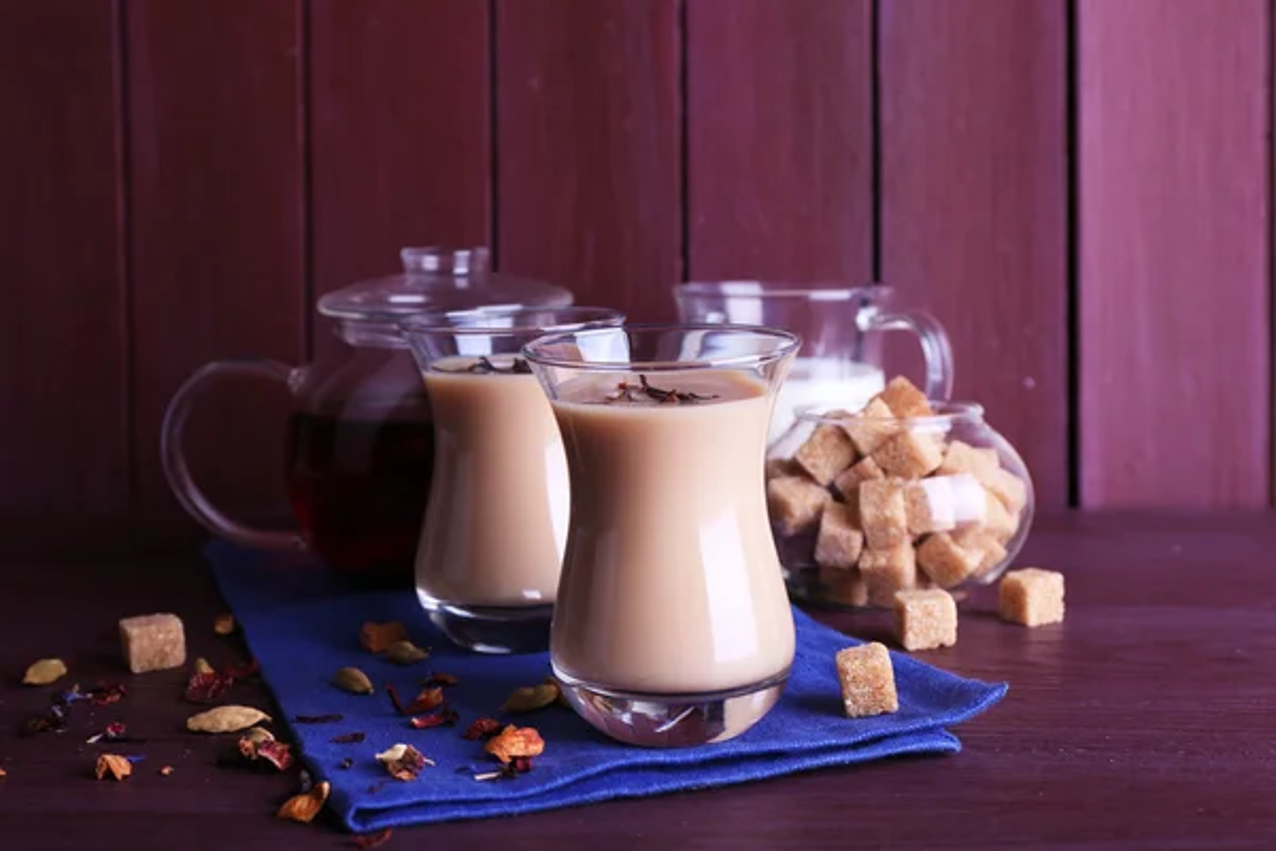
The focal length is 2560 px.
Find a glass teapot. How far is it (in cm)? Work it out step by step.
Position in the image: (358, 418)
Endpoints: (260, 545), (481, 247)
Apparent size = sqrt((481 - 260)**2 + (545 - 247)**2) = 371 px
True size ~ 11.4 cm
Depth = focal length * true size / apparent size = 2560 * 11.4 / 371 = 78.7 cm
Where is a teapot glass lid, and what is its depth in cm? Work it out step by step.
Position in the image: (439, 288)
Endpoints: (320, 298), (566, 290)
Apparent size = sqrt((566 - 320)**2 + (298 - 290)**2) = 246 px
True size ~ 7.7 cm
Depth = focal length * true size / apparent size = 2560 * 7.7 / 246 = 80.1 cm
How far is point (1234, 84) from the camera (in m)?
0.949
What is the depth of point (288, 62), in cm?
94.4
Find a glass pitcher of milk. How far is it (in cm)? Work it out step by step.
Position in the image: (824, 339)
Endpoints: (675, 298), (951, 373)
Apparent size = sqrt((951 - 675)**2 + (373 - 298)**2) = 286 px
True size ~ 9.5 cm
Depth = focal length * true size / apparent size = 2560 * 9.5 / 286 = 85.0 cm
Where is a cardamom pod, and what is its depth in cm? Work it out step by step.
Position in the image: (226, 720)
Endpoints: (188, 724), (269, 715)
Apparent size = sqrt((269 - 188)**2 + (724 - 715)**2) = 81 px
True size ~ 2.1 cm
Depth = focal length * true size / apparent size = 2560 * 2.1 / 81 = 66.4 cm
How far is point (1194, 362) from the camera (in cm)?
96.5
